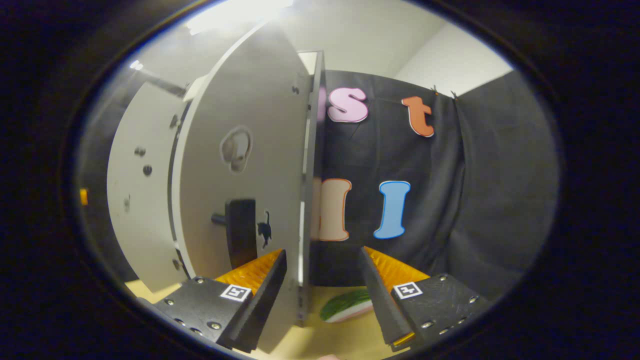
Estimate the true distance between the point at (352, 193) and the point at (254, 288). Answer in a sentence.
The vector from the point at (352, 193) to the point at (254, 288) has a length of 65 centimetres.

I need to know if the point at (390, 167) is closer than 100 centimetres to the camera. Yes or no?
Yes.

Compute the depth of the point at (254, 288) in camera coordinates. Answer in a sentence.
From the lens, the point at (254, 288) is about 7 centimetres away.

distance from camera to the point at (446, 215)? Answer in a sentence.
The point at (446, 215) has a depth from the camera of 66 centimetres.

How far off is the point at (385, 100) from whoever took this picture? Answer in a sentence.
The depth of the point at (385, 100) is 68 centimetres.

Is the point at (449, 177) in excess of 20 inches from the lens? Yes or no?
Yes.

